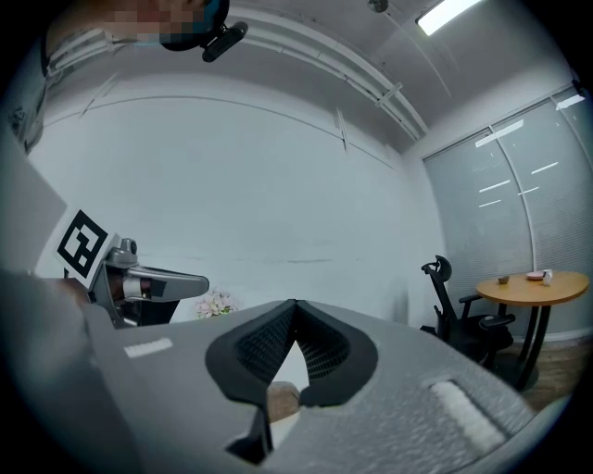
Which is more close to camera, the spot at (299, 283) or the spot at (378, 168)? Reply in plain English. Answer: The closer one is the spot at (299, 283).
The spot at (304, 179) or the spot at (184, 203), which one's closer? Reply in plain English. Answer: The spot at (184, 203) is closer.
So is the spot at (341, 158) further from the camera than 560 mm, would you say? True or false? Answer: true
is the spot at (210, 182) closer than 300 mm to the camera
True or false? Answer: false
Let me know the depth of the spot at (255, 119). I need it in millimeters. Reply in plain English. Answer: About 767 mm from the camera.
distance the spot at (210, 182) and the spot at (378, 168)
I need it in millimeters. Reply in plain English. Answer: ~1471 mm
